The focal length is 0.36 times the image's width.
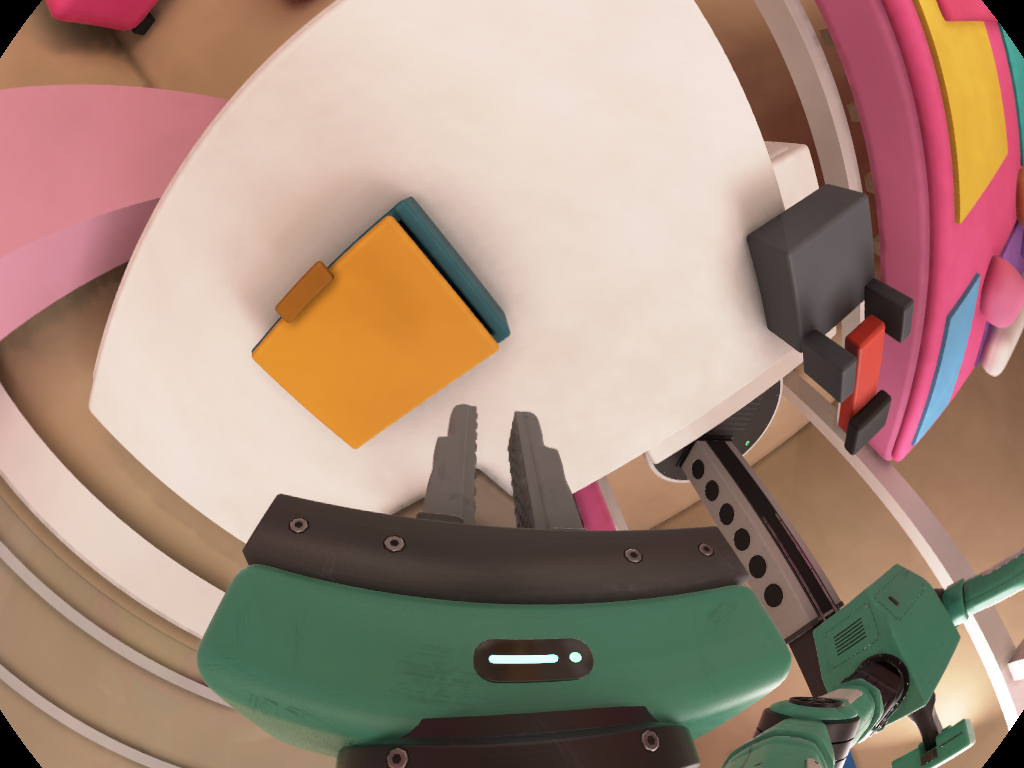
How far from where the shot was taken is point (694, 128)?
0.601 feet

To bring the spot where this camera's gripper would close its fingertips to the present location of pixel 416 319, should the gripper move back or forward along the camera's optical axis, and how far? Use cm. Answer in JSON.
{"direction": "forward", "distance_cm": 2.5}

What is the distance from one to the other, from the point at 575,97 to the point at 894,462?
87.24 inches

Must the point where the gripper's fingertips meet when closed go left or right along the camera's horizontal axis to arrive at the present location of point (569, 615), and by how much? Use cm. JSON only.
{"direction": "right", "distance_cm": 1.9}

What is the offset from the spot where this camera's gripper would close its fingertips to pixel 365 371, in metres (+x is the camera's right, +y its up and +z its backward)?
(-0.076, 0.027, -0.037)

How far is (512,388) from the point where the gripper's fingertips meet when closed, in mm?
116

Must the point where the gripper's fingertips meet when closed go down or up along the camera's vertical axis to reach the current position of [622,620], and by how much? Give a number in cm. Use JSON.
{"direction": "down", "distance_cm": 2.3}

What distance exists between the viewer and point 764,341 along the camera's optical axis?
28.6 cm

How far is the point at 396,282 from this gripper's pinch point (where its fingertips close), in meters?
0.088

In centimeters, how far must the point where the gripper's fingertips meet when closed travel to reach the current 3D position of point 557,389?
12.9

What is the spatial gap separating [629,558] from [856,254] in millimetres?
317

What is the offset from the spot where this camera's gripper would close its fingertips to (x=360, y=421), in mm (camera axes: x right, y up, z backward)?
(-88, -4, -55)

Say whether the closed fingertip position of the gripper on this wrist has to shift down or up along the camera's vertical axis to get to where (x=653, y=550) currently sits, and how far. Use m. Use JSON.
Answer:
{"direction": "down", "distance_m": 0.018}

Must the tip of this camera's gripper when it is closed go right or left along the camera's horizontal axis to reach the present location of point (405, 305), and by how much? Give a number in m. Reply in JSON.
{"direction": "left", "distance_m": 0.047}

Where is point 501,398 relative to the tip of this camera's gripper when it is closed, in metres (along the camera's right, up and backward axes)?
(0.001, 0.008, -0.118)

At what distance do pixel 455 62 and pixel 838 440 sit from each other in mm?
1651

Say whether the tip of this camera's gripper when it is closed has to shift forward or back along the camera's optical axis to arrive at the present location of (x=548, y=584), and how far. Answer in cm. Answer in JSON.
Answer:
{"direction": "back", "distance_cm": 10.2}

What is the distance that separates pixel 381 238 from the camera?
0.532 ft

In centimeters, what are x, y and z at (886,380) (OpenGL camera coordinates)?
(113.7, 1.1, -69.3)

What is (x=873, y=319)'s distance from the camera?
196 mm
